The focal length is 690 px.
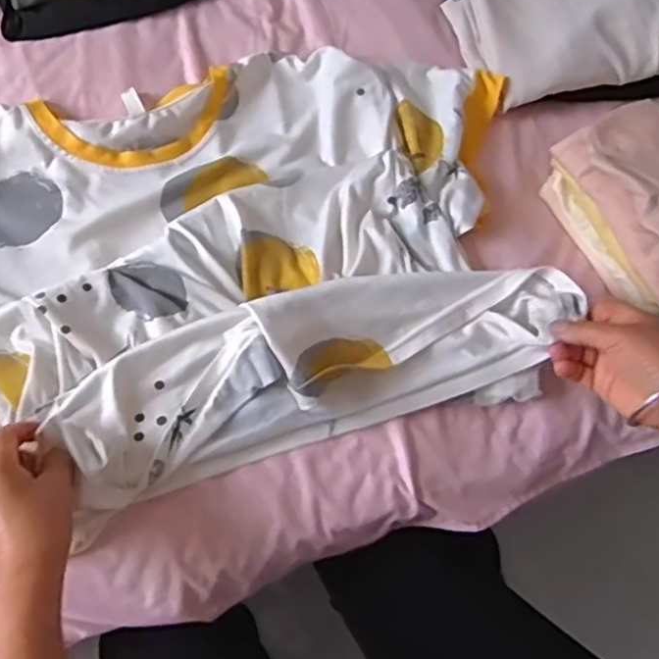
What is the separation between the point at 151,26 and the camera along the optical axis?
2.371ft

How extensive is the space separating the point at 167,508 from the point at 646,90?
628 mm

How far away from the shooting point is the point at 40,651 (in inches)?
16.15

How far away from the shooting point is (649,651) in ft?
2.742

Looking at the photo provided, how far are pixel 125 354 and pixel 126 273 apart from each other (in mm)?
79

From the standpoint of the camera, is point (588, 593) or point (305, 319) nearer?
point (305, 319)

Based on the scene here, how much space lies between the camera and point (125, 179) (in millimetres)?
643

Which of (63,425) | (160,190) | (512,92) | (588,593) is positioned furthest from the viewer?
(588,593)

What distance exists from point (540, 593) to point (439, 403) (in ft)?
1.339

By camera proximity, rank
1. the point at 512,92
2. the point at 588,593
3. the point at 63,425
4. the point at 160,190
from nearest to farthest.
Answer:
the point at 63,425 < the point at 160,190 < the point at 512,92 < the point at 588,593

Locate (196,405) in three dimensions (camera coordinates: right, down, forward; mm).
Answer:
(-110, 61, 567)

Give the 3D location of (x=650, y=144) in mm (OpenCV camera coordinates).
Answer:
(292, -171, 653)

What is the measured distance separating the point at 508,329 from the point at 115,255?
1.165 ft

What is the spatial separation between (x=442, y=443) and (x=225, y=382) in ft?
0.634

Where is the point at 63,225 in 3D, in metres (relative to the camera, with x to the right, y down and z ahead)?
(-0.248, -0.097, 0.614)

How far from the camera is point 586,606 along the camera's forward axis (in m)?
0.872

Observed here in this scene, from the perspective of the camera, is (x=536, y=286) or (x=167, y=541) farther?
(x=536, y=286)

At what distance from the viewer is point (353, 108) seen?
0.691m

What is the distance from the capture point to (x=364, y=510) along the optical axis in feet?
1.926

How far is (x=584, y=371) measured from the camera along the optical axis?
59.3cm

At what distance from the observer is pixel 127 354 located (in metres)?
0.557

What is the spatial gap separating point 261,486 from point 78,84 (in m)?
0.445
